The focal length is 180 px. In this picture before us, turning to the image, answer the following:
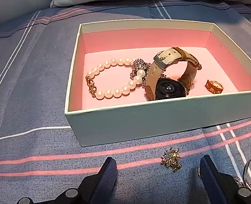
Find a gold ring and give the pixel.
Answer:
(213, 87)

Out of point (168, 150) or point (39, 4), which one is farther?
point (39, 4)

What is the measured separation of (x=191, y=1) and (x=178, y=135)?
0.374m

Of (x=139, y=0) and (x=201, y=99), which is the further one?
(x=139, y=0)

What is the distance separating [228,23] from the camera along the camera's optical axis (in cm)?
31.0

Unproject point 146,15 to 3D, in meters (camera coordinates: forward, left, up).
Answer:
(0.324, -0.037, 0.177)

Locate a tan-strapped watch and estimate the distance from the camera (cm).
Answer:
[170, 89], 18.6 cm

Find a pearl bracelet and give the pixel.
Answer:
(109, 92)

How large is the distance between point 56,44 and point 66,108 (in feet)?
0.691

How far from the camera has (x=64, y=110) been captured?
183 mm

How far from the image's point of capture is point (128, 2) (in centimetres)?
37.0

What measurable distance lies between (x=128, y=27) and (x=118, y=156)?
169 millimetres

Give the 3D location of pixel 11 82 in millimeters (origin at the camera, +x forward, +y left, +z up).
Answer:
(232, 183, 33)

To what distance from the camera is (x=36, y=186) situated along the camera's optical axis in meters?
0.130

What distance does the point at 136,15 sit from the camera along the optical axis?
0.324 m

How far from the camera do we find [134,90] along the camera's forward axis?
197 mm

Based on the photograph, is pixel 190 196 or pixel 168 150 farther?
pixel 168 150

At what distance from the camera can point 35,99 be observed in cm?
19.8

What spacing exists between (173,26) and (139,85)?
0.108 metres

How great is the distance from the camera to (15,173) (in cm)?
13.8
